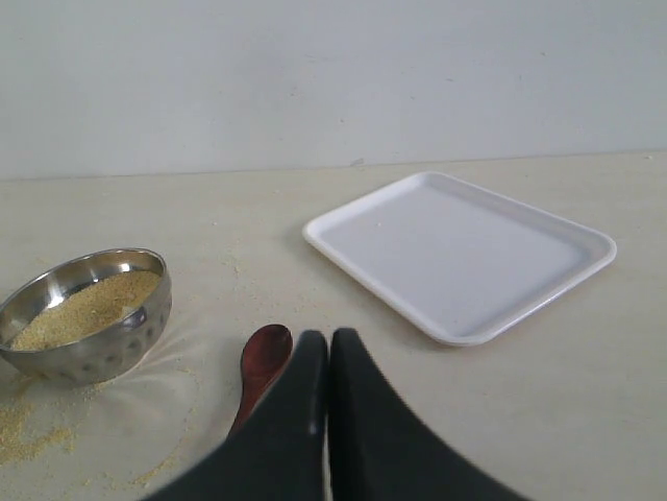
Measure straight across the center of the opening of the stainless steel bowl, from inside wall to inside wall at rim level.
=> 13.0 cm
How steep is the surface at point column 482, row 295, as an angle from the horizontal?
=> 1°
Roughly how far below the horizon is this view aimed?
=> 32°
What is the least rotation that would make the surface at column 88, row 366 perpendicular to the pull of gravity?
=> 71°
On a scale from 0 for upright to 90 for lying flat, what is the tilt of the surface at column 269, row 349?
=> 72°
